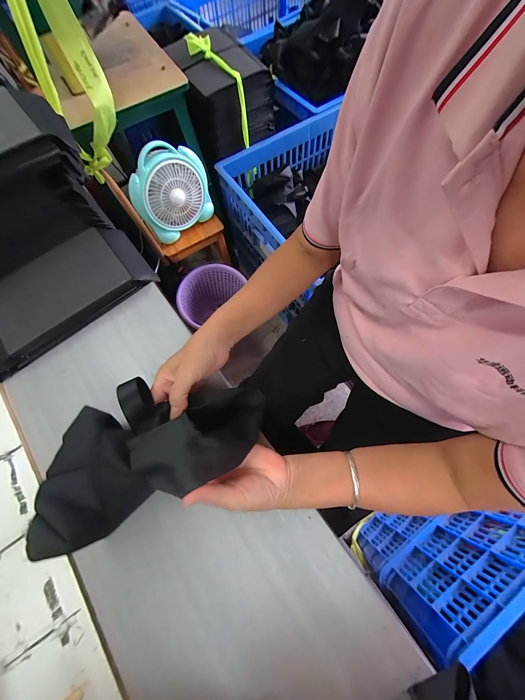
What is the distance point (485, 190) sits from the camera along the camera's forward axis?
0.15m

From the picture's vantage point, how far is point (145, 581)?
312mm

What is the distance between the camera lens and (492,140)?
14.0cm

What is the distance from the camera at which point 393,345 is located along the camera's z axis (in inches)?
12.85

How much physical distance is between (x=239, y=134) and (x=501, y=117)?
3.629ft

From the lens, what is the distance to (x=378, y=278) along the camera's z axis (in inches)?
11.03

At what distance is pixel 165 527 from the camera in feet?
1.08

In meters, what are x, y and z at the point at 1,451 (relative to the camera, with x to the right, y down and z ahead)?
(-0.381, 0.148, 0.374)

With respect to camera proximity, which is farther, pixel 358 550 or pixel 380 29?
pixel 358 550

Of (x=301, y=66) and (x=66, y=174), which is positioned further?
(x=301, y=66)

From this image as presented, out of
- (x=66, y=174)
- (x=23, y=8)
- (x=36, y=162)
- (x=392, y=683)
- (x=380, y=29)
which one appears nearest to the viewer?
(x=380, y=29)

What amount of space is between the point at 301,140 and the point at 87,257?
3.133ft

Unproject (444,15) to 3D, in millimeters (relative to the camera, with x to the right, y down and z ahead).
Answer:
(105, -195, 155)

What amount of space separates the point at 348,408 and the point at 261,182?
93.4cm

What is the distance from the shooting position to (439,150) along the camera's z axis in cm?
18.5

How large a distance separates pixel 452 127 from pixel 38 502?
0.45 metres

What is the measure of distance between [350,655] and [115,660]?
0.859ft

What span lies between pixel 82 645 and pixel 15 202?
58.2 cm

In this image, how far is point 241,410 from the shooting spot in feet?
1.17

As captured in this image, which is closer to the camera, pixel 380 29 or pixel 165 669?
pixel 380 29

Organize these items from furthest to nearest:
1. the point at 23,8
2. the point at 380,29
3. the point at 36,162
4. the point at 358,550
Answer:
the point at 358,550, the point at 23,8, the point at 36,162, the point at 380,29

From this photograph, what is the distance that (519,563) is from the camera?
46.0cm

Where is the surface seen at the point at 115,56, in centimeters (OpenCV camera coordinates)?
(-40.3, -80.3, 71.5)
